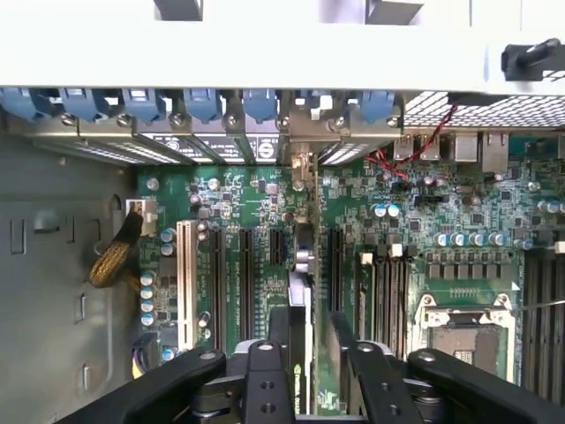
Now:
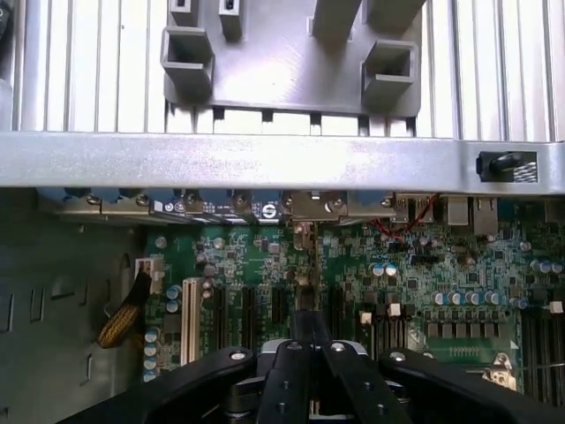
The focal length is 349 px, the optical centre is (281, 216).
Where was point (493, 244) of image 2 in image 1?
[500, 184]
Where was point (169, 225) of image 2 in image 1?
[161, 166]
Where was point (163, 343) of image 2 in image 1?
[160, 286]
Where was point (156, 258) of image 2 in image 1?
[148, 199]
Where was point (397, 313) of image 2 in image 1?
[399, 253]
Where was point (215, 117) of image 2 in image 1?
hidden
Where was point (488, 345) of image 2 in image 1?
[489, 286]
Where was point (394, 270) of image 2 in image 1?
[396, 211]
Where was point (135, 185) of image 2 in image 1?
[109, 84]
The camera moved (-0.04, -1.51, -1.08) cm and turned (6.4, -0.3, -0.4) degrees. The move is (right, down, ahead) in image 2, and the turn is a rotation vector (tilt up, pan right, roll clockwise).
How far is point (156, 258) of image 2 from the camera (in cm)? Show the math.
Match in image 1: (148, 199)
Lens distortion: small
Without the rotation = (148, 199) rotated by (-6.4, 0.3, 0.4) degrees = (150, 237)
Disparity in y = 237 − 258 = -21 px
Pixels from centre = 237 − 216 = 21 px
Depth = (focal length × move down − pixels from centre × move ahead) / disparity = (349 × (-1.51) − 21 × (-1.08)) / (-21) = (-526.99 − (-22.68)) / (-21) = -504.31 / (-21) = 24.0 cm
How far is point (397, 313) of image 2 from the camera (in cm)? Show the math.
Match in image 1: (399, 253)
Lens distortion: small
Without the rotation = (399, 253) rotated by (-6.4, 0.3, 0.4) degrees = (403, 294)
Disparity in y = 294 − 313 = -19 px
Pixels from centre = 294 − 216 = 78 px
Depth = (focal length × move down − pixels from centre × move ahead) / disparity = (349 × (-1.51) − 78 × (-1.08)) / (-19) = (-526.99 − (-84.24)) / (-19) = -442.75 / (-19) = 23.3 cm
